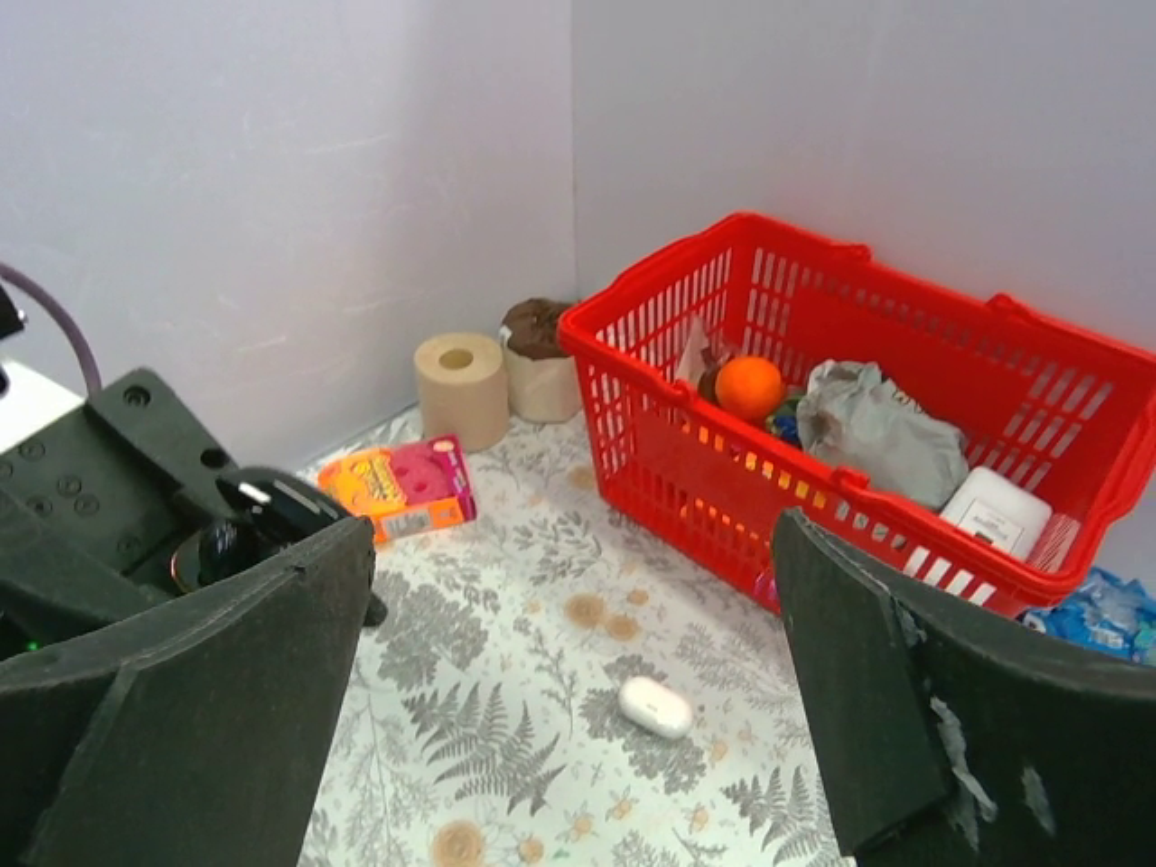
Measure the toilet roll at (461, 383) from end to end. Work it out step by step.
Physical size ≈ 13.9 cm
Edges: (456, 335), (470, 449)
Size in pixels = sqrt((470 - 456)^2 + (449 - 335)^2) = 115 px
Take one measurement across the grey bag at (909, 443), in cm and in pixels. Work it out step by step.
Physical size ≈ 17.0 cm
Edges: (808, 391), (967, 473)
Size in pixels = sqrt((967 - 808)^2 + (473 - 391)^2) = 179 px
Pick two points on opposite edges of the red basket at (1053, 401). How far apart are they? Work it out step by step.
Physical size ≈ 43.1 cm
Edges: (561, 339), (1106, 527)
Size in pixels = sqrt((1106 - 561)^2 + (527 - 339)^2) = 577 px
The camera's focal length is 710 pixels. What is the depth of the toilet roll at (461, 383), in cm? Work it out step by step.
Distance = focal length * physical size / size in pixels = 710 * 13.9 / 115 = 85.8 cm
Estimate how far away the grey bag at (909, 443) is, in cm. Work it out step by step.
Distance = focal length * physical size / size in pixels = 710 * 17.0 / 179 = 67.4 cm
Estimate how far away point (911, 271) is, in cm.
73.1
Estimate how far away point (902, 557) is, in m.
0.519
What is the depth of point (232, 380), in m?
0.792
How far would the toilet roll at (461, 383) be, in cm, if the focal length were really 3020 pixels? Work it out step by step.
Distance = focal length * physical size / size in pixels = 3020 * 13.9 / 115 = 365.0 cm
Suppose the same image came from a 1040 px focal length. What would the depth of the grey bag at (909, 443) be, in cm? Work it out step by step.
Distance = focal length * physical size / size in pixels = 1040 * 17.0 / 179 = 98.8 cm
